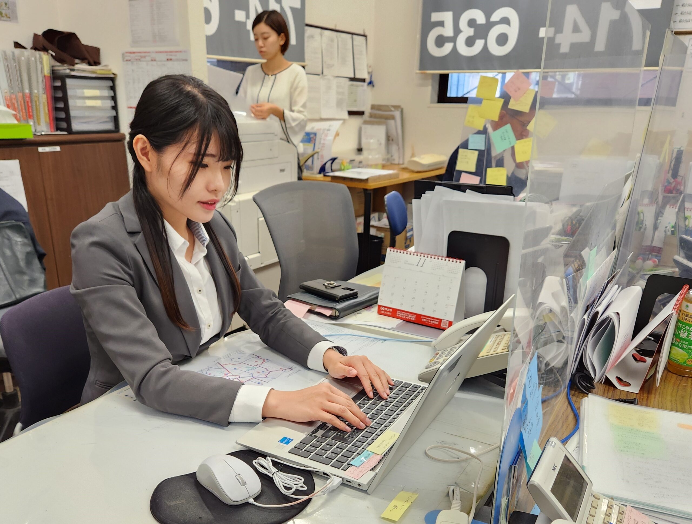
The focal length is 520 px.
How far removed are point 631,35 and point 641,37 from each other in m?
0.27

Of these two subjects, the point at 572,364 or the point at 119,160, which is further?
the point at 119,160

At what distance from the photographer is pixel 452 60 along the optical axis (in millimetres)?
4355

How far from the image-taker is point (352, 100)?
179 inches

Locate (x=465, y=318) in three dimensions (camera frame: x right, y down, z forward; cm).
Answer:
(34, 16, 148)

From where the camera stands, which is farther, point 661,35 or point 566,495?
point 661,35

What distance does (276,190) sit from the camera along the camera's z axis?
2080mm

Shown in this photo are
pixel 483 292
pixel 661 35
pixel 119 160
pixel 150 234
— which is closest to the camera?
pixel 150 234

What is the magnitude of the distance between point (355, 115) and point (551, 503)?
4.34 meters

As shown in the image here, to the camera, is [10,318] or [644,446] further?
[10,318]

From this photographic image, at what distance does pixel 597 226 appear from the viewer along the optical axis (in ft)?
4.00

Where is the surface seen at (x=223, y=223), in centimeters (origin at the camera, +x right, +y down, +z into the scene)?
(-32, -10, 137)

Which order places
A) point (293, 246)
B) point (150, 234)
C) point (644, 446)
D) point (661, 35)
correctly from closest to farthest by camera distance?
point (644, 446)
point (150, 234)
point (293, 246)
point (661, 35)

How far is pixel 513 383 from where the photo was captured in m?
0.65

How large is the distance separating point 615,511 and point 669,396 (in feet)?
1.94

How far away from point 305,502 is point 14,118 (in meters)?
2.27

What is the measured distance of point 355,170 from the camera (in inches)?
151

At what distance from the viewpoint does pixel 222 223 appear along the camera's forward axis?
4.47 feet

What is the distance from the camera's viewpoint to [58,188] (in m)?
2.49

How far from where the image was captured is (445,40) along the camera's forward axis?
4.34 m

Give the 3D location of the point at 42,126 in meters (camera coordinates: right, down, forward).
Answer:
(-1.45, -0.65, 2.50)

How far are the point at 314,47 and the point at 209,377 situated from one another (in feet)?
11.7

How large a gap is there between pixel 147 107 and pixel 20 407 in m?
1.64
